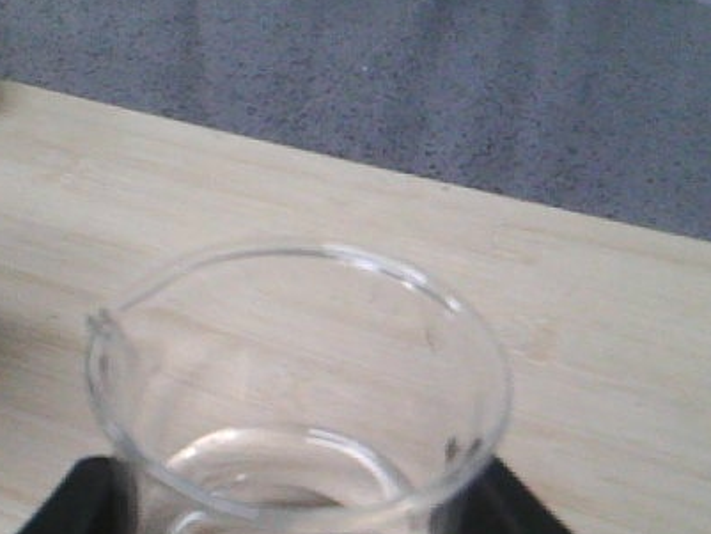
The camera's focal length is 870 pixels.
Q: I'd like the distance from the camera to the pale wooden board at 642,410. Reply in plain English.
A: The pale wooden board at 642,410 sits 188 millimeters from the camera.
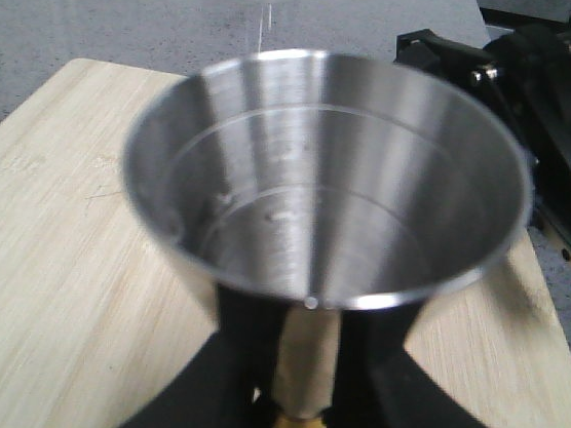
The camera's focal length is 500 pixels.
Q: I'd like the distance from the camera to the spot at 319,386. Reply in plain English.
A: The spot at 319,386 sits 80 millimeters from the camera.
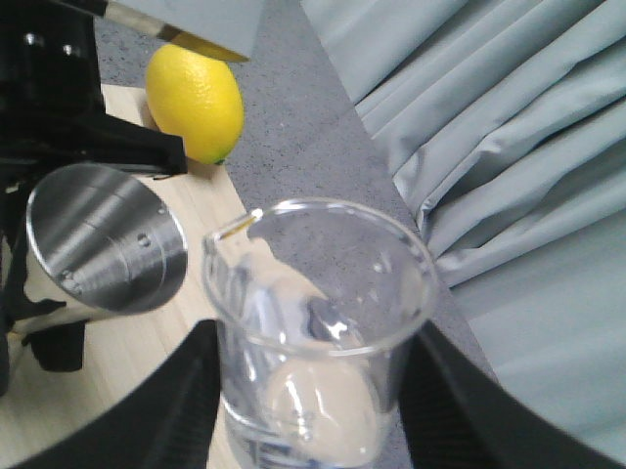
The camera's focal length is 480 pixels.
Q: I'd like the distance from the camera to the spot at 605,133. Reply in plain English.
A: The spot at 605,133 sits 498 millimeters from the camera.
